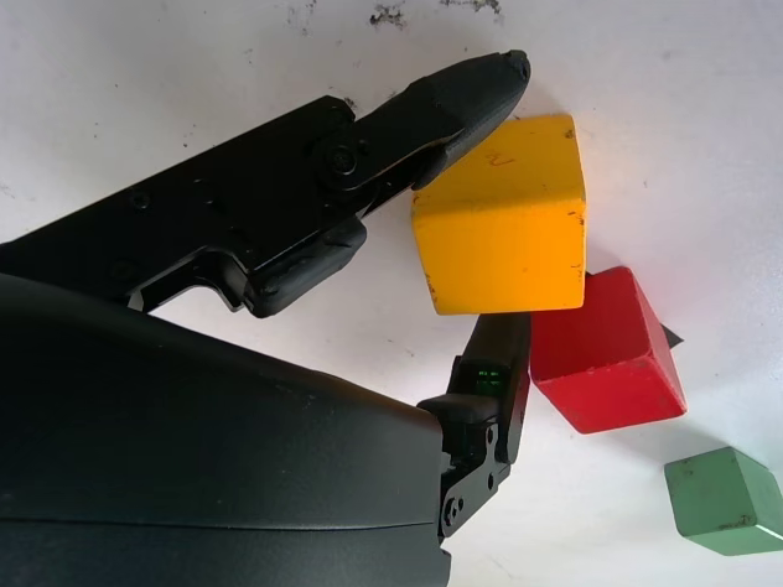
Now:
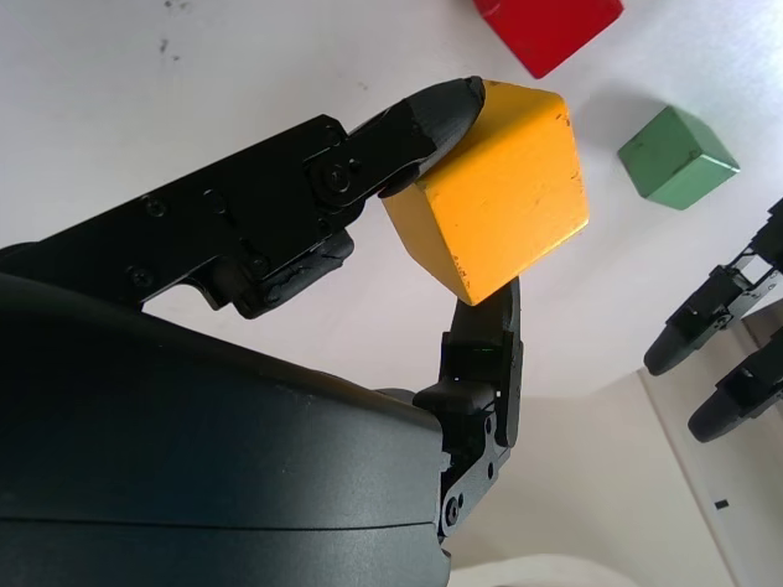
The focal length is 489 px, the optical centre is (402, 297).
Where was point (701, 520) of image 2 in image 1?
out of view
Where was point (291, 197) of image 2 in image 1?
on the gripper
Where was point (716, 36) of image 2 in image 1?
out of view
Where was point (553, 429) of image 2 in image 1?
out of view
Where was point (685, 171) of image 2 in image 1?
[735, 531]
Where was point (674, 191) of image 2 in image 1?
[719, 541]
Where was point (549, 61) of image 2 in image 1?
[597, 427]
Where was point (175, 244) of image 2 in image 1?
on the gripper
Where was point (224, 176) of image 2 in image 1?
on the gripper
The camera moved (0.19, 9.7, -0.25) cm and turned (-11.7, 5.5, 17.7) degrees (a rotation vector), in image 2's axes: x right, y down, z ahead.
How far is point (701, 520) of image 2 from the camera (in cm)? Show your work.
Same point in image 1: out of view, so can't triangulate
Estimated depth ≈ 95.1 cm
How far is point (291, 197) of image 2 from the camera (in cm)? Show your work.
Same point in image 1: it moves with the camera, so can't triangulate
Estimated depth ≈ 8.6 cm
